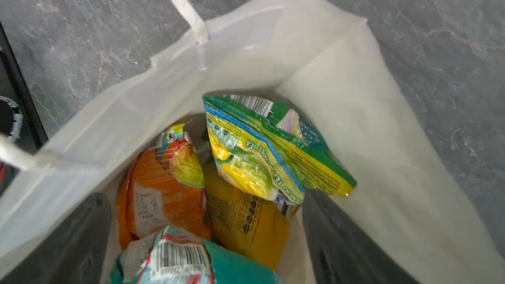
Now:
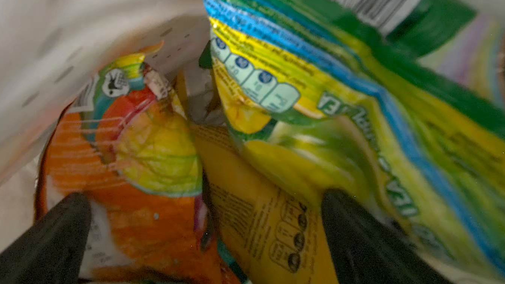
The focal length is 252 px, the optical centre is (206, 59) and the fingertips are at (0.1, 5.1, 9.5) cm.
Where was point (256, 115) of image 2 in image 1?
[225, 152]
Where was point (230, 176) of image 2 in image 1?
[217, 189]
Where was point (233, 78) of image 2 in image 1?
[214, 134]
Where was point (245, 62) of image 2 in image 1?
[218, 127]
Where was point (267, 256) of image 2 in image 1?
[233, 227]
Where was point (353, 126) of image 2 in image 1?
[260, 155]
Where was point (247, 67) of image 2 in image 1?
[219, 129]
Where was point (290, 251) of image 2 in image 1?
[245, 224]
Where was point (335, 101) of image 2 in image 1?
[252, 143]
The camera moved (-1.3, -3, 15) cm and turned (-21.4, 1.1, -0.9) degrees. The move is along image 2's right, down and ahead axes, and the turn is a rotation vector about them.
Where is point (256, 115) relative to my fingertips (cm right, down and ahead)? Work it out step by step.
In image 1: (225, 152)
Lens distortion: small, but non-square pixels can throw off triangulation
Depth by eye ≈ 9.0 cm
Right of the camera = (x - centre x) · depth / focal length = (256 - 206) · 9.0 / 252 = 1.8 cm
Down from the camera = (y - centre y) · depth / focal length = (115 - 59) · 9.0 / 252 = 2.0 cm
Offset = (right, down, depth) - fingertips = (1.8, 2.0, 9.0) - (0.1, 5.1, 9.5) = (1.7, -3.1, -0.5) cm
Would the fingertips close on that exact spot? no
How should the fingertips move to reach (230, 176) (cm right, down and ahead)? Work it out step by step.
In image 1: (217, 189)
Lens distortion: small, but non-square pixels can throw off triangulation
Depth by eye ≈ 11.8 cm
Right of the camera ≈ 1.1 cm
Down from the camera ≈ 5.1 cm
Offset = (right, down, depth) - fingertips = (1.1, 5.1, 11.8) - (0.1, 5.1, 9.5) = (1.0, 0.0, 2.3) cm
Would the fingertips close on that exact spot? no
